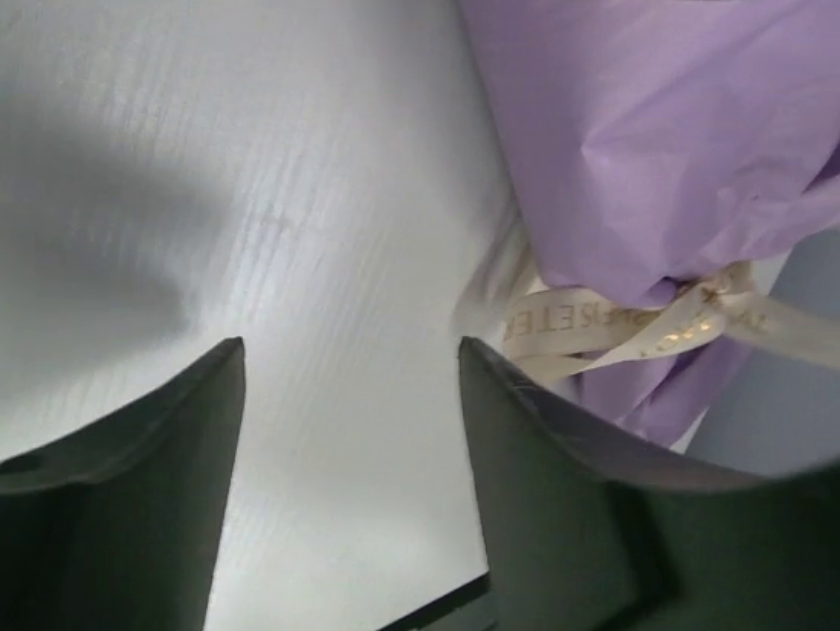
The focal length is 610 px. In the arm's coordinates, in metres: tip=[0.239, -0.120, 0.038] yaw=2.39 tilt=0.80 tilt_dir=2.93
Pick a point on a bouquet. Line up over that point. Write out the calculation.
Bouquet: pixel (655, 46)
Where the gripper would land: (292, 326)
Gap right in the image ≈ 0.053 m
Gap up in the image ≈ 0.073 m
Image right, in the arm's axes = (cos(yaw), sin(yaw)) = (cos(2.39), sin(2.39)) = (-0.731, 0.683)
Image up, in the arm's axes = (-sin(yaw), cos(yaw)) = (-0.683, -0.731)
Move = gap right × image right + gap up × image up = 0.053 × (-0.731, 0.683) + 0.073 × (-0.683, -0.731) = (-0.089, -0.017) m
New position = tip + move = (0.239, -0.120) + (-0.089, -0.017) = (0.150, -0.137) m
Length of the move = √((-0.089)² + (-0.017)²) = 0.091 m
Lined up to begin with (within 0.02 m)? 0.091 ≥ 0.02, so no
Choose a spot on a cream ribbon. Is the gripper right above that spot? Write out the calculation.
Cream ribbon: pixel (538, 344)
Where the gripper would land: (292, 326)
Gap right in the image ≈ 0.101 m
Gap up in the image ≈ -0.042 m
Image right, in the arm's axes = (cos(yaw), sin(yaw)) = (cos(2.39), sin(2.39)) = (-0.731, 0.683)
Image up, in the arm's axes = (-sin(yaw), cos(yaw)) = (-0.683, -0.731)
Move = gap right × image right + gap up × image up = 0.101 × (-0.731, 0.683) + (-0.042) × (-0.683, -0.731) = (-0.045, 0.100) m
New position = tip + move = (0.239, -0.120) + (-0.045, 0.100) = (0.194, -0.020) m
Length of the move = √((-0.045)² + 0.100²) = 0.110 m
Lined up (within 0.02 m)? 0.110 ≥ 0.02, so no
